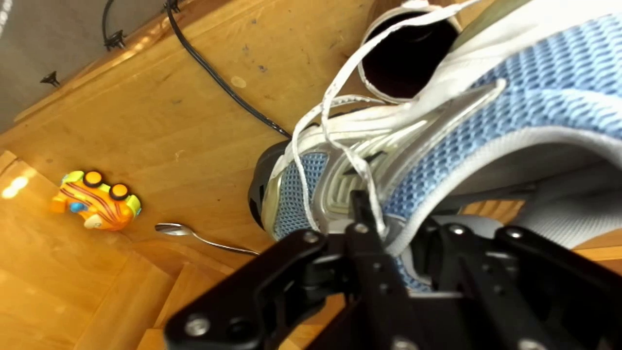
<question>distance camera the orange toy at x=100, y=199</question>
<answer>Somewhere near 57.3 cm.</answer>
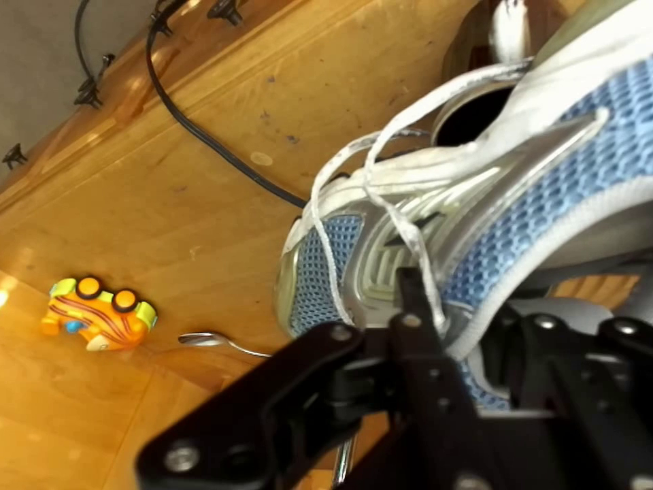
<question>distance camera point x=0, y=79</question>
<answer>Somewhere near 145.8 cm.</answer>
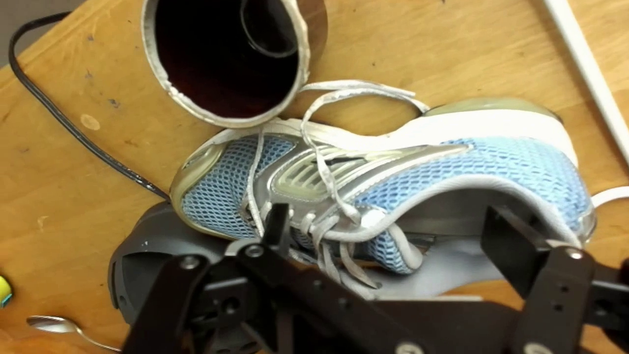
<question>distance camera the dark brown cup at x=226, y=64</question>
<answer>Somewhere near 21.0 cm.</answer>
